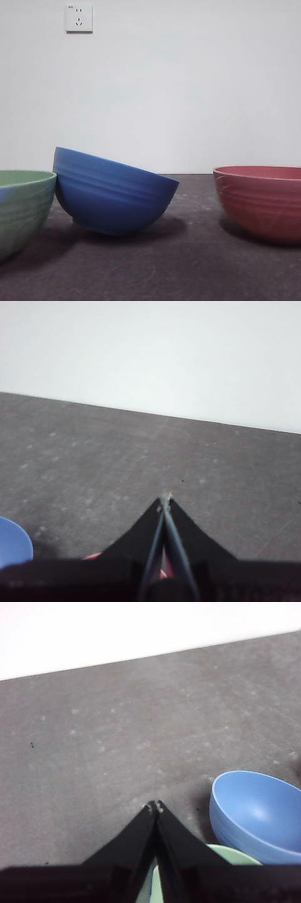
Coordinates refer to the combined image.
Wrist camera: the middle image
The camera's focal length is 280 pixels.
Measured from the camera, the spot at (43,440) is 71 centimeters away.
Measured from the camera, the spot at (272,475) is 59 centimeters away.
Measured from the camera, the spot at (24,486) is 57 centimeters away.
Measured from the camera, the spot at (282,459) is 64 centimeters away.
Measured from the camera, the spot at (2,527) is 41 centimeters away.
Measured from the camera, the spot at (142,474) is 60 centimeters away.
The distance between the lens and the spot at (125,539) is 9 centimeters.
The segment joining the spot at (282,459) and the spot at (2,527) has a length of 57 centimeters.
